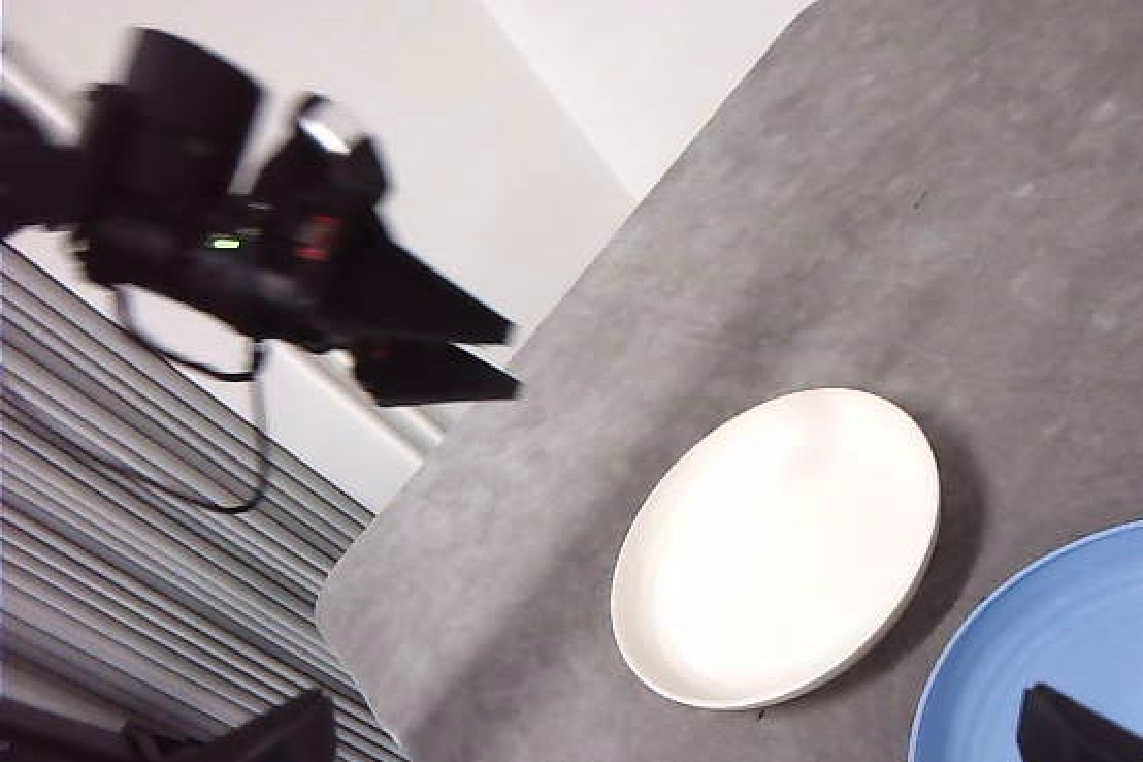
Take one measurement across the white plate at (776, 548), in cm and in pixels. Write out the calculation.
True size ~ 19.3 cm
Opposite edges: (645, 683), (911, 417)
Apparent size = sqrt((911 - 645)**2 + (683 - 417)**2) = 376 px
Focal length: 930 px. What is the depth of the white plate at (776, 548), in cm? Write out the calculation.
Depth = focal length * true size / apparent size = 930 * 19.3 / 376 = 47.7 cm
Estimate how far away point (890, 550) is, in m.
0.45
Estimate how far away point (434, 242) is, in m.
1.40
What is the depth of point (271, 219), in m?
0.37
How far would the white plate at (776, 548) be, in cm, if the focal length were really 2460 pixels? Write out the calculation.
Depth = focal length * true size / apparent size = 2460 * 19.3 / 376 = 126.3 cm
